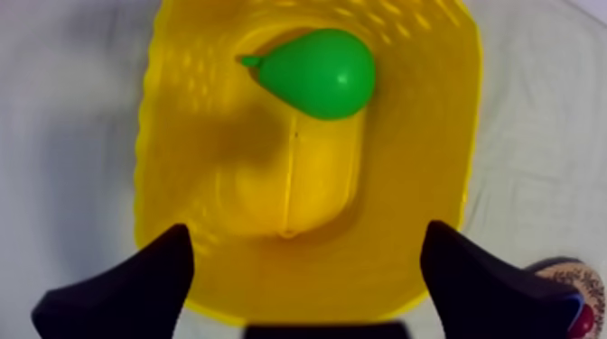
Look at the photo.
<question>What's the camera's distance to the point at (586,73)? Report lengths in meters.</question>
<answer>0.310m</answer>
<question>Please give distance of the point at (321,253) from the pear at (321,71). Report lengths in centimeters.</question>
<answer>14.2cm</answer>
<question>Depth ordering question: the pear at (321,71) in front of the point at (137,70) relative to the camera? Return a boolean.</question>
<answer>True</answer>
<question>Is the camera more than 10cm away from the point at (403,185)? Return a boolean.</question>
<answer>True</answer>
